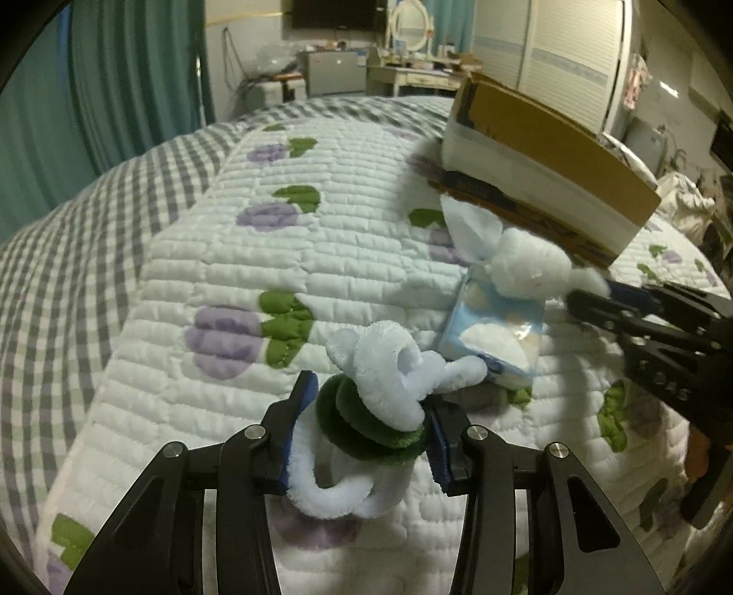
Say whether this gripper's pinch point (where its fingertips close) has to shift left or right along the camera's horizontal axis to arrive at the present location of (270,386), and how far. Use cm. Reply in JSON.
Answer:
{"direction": "left", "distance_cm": 4.5}

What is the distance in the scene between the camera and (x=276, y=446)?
0.234 feet

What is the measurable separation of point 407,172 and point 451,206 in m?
0.15

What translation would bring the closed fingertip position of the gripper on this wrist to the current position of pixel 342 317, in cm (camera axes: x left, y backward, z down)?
(1.1, -2.2, -2.9)

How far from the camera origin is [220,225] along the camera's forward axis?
18.3 cm

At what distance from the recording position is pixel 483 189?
0.703 feet

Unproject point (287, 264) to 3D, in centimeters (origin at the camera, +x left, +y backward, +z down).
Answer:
(4.6, -16.4, -2.6)

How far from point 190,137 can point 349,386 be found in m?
0.40

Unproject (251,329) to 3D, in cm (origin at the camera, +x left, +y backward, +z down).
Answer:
(6.0, -14.3, 1.1)

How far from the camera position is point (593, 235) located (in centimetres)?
20.0

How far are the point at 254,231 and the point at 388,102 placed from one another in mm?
443

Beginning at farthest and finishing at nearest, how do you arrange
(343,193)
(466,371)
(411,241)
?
(343,193)
(411,241)
(466,371)

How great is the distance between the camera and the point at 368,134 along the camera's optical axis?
27.9 cm

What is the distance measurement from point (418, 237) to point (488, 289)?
7.0 cm

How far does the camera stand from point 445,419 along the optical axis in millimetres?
83

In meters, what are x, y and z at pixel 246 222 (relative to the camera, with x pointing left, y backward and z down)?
(0.085, -0.187, -0.062)

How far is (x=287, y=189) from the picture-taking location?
212 millimetres

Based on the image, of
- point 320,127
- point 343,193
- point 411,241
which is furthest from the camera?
point 320,127

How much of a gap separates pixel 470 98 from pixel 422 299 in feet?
0.52

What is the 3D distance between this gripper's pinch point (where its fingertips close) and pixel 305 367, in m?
0.03

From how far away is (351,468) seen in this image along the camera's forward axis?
0.262ft

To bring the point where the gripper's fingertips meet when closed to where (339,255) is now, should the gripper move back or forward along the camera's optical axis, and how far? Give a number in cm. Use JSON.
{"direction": "forward", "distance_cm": 4.3}

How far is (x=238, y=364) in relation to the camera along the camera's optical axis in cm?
13.2

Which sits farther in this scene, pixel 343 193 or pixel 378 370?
pixel 343 193

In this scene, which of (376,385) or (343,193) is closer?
(376,385)

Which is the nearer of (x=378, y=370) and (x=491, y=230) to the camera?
(x=378, y=370)

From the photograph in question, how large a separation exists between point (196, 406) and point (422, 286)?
14.3 centimetres
